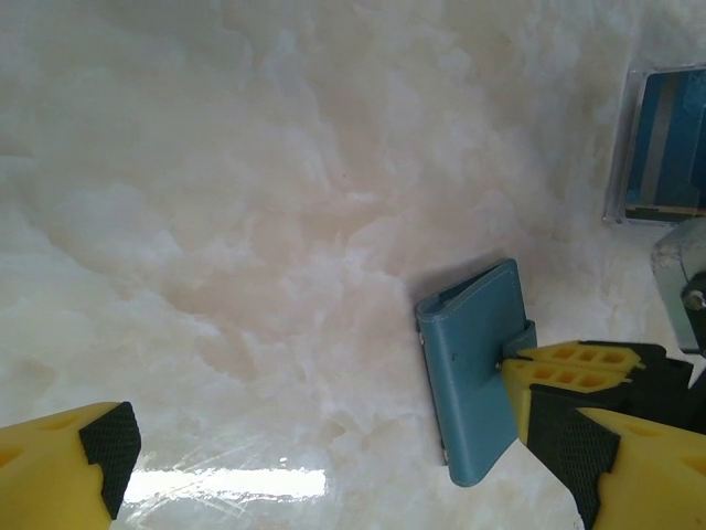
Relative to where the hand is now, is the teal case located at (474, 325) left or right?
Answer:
Right
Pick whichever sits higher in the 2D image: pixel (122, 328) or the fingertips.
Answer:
Pixel (122, 328)
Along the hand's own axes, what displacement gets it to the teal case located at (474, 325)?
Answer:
Right 2.5 inches, then down 1.9 inches, then forward 4.5 inches
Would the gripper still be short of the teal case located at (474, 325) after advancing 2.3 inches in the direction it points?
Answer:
Yes
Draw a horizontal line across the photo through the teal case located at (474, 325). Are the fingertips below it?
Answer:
Yes
